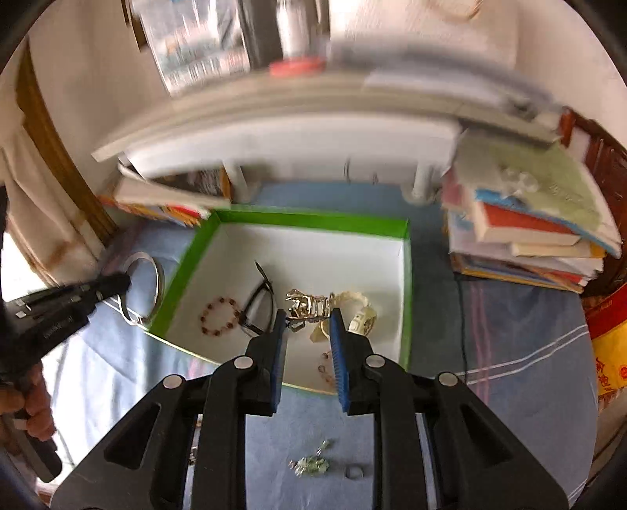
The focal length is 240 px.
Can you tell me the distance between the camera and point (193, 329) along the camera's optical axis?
0.294 metres

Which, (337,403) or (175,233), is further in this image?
(175,233)

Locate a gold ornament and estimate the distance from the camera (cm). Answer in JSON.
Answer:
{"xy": [309, 306], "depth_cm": 12.2}

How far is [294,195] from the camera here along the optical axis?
0.464 metres

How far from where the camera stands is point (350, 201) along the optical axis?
433mm

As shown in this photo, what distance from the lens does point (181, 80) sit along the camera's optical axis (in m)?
0.208

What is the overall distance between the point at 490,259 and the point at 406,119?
0.267m

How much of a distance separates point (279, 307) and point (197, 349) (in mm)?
126

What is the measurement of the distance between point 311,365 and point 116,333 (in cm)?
34.3

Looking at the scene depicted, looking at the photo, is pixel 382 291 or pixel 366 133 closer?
pixel 366 133

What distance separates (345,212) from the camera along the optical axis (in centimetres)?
41.6

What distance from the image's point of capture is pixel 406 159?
125 millimetres

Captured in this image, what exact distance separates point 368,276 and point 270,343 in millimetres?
245

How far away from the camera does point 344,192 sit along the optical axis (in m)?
0.453

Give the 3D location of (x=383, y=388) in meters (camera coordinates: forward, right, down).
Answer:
(0.062, 0.022, 0.040)

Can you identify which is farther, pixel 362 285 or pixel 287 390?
pixel 362 285

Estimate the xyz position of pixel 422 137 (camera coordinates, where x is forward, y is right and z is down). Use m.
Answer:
(0.110, 0.061, -0.064)

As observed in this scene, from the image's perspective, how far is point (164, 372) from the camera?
0.263 m
